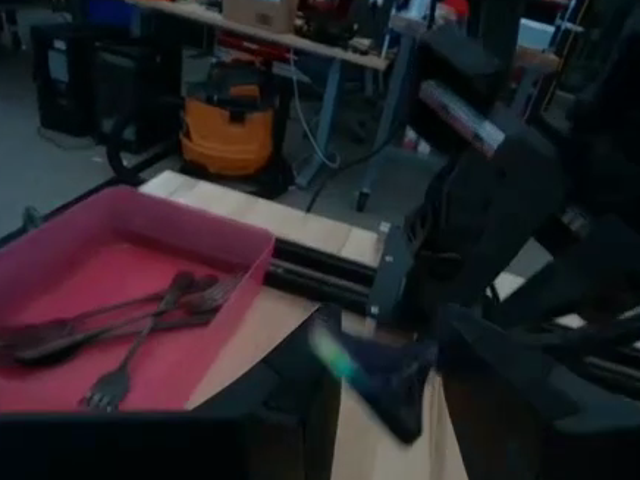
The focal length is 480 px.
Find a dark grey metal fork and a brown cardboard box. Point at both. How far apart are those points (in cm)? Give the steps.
Dark grey metal fork: pixel (107, 394), depth: about 35.9 cm
Brown cardboard box: pixel (260, 6), depth: about 226.1 cm
Difference across the image: about 129.1 cm
Depth difference = 226.1 - 35.9 = 190.2 cm
Straight-line distance = sqrt(difference across the image^2 + depth difference^2) = sqrt(129.1^2 + 190.2^2) = 229.9 cm
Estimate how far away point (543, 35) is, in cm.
207.2
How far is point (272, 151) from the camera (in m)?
2.498
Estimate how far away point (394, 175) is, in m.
2.981
